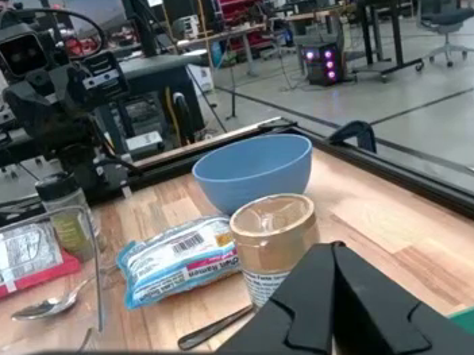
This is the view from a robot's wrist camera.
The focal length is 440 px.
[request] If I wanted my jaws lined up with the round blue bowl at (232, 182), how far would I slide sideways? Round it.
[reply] Left: 8cm
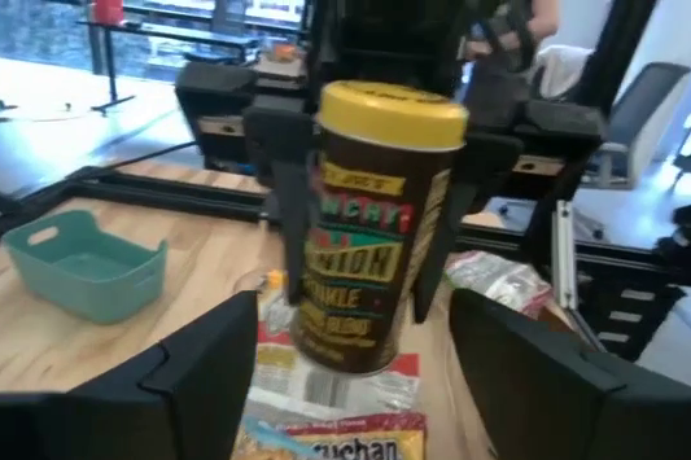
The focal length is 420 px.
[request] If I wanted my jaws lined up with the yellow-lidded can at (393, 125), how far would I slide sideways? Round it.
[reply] Right: 1cm
